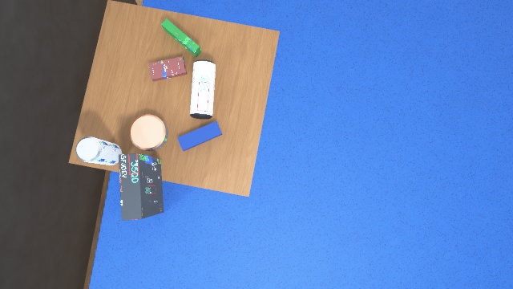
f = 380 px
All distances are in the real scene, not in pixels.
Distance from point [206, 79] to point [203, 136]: 0.132 m
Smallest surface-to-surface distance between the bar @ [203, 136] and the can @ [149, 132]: 0.025 m
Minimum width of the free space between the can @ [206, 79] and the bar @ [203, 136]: 0.011 m
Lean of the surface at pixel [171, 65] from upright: 90 degrees
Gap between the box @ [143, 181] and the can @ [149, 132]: 0.021 m
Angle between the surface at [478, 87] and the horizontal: 0 degrees
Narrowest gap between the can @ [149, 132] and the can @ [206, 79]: 0.064 m
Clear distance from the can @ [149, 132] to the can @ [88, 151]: 0.037 m
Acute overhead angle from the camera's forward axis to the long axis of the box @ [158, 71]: 74 degrees
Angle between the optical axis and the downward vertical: 6 degrees
